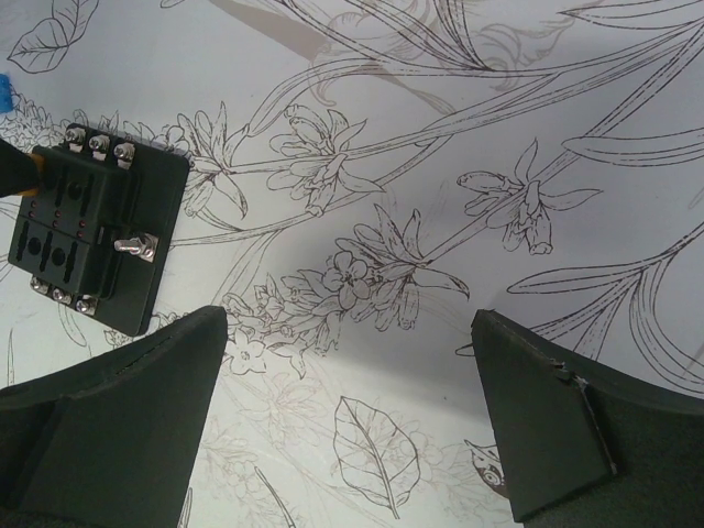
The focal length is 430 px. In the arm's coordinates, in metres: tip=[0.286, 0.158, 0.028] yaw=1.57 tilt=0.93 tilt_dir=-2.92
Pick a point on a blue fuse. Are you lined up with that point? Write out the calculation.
Blue fuse: pixel (6, 98)
Going straight down, the gripper lands at: (357, 313)
Offset right in the picture ≈ -0.188 m
Offset up in the picture ≈ 0.108 m
Picture right, in the arm's axes = (cos(yaw), sin(yaw)) = (cos(1.57), sin(1.57)) = (0.001, 1.000)
Picture up, in the arm's axes = (-sin(yaw), cos(yaw)) = (-1.000, 0.001)
Move = offset right × picture right + offset up × picture up = -0.188 × (0.001, 1.000) + 0.108 × (-1.000, 0.001) = (-0.108, -0.188) m
Target = tip + move = (0.286, 0.158) + (-0.108, -0.188) = (0.178, -0.030) m
Length of the move = √((-0.108)² + (-0.188)²) = 0.217 m
Lined up (within 0.02 m)? 0.217 ≥ 0.02, so no
